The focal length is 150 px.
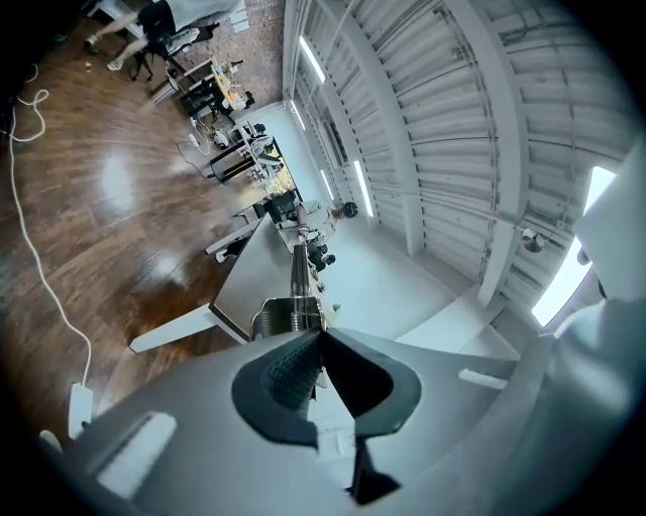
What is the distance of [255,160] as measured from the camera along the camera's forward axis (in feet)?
6.959

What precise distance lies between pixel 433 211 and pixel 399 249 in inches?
48.03

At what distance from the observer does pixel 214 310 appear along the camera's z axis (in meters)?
0.339

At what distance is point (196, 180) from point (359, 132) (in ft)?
11.112

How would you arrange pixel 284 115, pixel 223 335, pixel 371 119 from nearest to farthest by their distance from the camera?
pixel 223 335 < pixel 371 119 < pixel 284 115

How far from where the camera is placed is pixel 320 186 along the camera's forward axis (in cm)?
538.0

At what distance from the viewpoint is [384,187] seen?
10.629ft

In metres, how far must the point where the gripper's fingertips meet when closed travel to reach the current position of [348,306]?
2.768

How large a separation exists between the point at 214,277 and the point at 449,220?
10.361 feet

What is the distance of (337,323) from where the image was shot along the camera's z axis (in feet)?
8.171

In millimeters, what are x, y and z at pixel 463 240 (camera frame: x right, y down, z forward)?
(2106, -210, 1790)

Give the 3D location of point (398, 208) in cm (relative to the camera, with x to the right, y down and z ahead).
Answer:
(171.0, -104.2, 315.0)

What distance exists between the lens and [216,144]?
251.2 cm

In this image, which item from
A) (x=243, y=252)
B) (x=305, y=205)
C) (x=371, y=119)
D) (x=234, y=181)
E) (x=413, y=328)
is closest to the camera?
(x=243, y=252)

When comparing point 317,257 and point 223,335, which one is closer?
point 223,335

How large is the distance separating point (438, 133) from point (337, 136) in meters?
3.303

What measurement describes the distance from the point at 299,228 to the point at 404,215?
2.075 m

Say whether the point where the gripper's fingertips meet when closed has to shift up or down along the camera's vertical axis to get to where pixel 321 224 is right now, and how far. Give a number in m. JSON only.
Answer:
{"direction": "up", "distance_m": 0.372}

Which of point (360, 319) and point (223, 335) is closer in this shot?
point (223, 335)

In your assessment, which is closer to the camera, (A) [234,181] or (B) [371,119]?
(B) [371,119]

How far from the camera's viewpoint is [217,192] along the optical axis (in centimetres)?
200.3

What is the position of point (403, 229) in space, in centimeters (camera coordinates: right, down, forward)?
(193.4, -60.1, 336.8)

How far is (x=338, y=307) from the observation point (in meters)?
2.571

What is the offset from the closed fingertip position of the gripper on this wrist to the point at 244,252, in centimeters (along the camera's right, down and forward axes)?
(-34.1, -6.2, 51.2)

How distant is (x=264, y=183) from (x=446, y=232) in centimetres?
576.6

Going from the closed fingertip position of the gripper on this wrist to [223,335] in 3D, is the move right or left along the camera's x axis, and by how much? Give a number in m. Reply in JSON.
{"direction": "left", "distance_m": 0.835}

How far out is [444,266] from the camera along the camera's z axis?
91.34 inches
